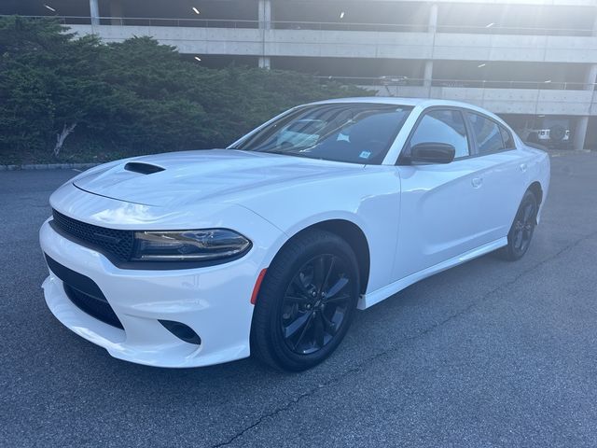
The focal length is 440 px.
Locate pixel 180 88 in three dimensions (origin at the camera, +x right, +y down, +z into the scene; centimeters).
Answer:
(-359, -413, 1341)

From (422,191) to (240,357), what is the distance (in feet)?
5.51

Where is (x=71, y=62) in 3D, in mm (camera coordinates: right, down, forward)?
(-6024, -4292, 11703)

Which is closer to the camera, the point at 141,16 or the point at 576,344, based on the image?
the point at 576,344

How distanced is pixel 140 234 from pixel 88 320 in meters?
0.67

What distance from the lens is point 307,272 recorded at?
8.14ft

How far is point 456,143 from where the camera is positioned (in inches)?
147

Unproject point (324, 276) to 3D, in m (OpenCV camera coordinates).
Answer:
(0.15, 0.31, 2.56)

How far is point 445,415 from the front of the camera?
2217mm

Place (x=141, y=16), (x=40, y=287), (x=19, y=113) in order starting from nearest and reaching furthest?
(x=40, y=287) < (x=19, y=113) < (x=141, y=16)

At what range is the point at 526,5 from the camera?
1014 inches

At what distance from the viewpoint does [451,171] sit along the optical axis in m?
3.38

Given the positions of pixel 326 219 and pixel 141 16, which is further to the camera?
pixel 141 16

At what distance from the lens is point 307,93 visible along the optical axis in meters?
17.7

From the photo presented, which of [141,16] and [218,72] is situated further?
[141,16]

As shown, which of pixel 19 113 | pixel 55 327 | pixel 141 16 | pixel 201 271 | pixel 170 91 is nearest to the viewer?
pixel 201 271

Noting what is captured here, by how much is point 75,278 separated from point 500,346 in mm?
2608

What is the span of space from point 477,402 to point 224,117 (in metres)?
12.4

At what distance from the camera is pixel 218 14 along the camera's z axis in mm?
28469

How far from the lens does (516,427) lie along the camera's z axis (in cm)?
215

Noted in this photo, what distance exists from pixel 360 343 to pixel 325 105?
2.09m

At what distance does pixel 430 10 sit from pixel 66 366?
27.8 meters

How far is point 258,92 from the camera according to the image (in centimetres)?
1585
